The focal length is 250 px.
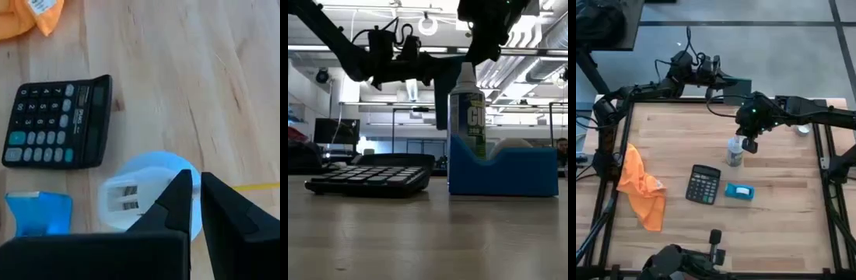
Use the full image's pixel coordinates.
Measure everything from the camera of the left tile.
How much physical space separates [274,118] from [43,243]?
34.6 cm

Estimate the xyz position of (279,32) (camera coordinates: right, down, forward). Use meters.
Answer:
(0.210, -0.162, 0.351)

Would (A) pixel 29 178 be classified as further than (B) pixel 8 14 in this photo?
No

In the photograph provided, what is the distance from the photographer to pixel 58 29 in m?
0.41

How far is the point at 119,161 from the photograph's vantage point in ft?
1.10

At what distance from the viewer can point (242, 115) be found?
32.8 centimetres

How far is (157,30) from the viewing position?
0.38m

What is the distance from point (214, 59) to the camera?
356mm

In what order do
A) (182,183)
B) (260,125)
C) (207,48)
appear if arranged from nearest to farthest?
(182,183)
(260,125)
(207,48)

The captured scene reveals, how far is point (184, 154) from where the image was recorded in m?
0.33

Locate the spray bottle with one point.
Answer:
(149, 190)

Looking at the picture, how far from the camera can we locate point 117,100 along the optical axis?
1.182 ft

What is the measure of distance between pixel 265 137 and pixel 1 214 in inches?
13.84

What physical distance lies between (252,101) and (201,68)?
0.09 m

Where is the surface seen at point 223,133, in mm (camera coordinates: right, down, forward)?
(111, -9, 325)

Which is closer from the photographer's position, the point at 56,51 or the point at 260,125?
the point at 260,125

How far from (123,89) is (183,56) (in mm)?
101

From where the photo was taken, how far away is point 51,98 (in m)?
0.35
